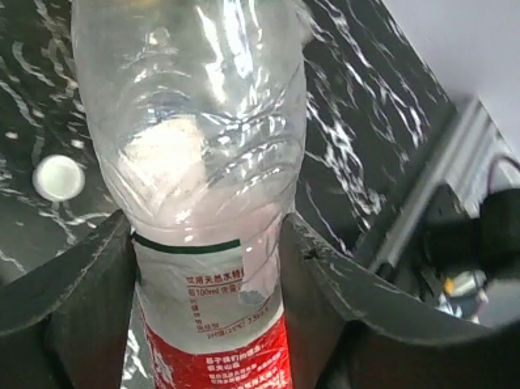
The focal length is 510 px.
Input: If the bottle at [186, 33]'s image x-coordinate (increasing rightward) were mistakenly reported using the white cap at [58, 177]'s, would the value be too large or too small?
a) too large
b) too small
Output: b
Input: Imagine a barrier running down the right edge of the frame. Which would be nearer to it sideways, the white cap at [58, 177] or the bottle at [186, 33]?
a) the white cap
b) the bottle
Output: b
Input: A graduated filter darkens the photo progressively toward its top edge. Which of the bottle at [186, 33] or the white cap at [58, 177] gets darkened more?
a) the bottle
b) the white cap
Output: a
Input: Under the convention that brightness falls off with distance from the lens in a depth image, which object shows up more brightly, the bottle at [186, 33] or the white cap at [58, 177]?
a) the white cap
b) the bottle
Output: b
